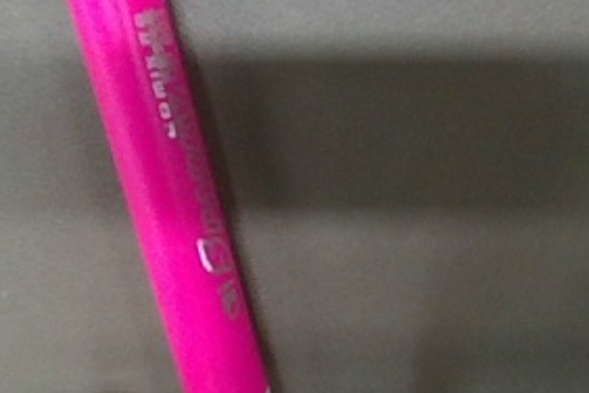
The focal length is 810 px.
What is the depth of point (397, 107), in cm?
14.5
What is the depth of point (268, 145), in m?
0.147
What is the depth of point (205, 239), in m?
0.142
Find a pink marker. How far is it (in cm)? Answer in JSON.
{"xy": [159, 178], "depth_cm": 13.8}
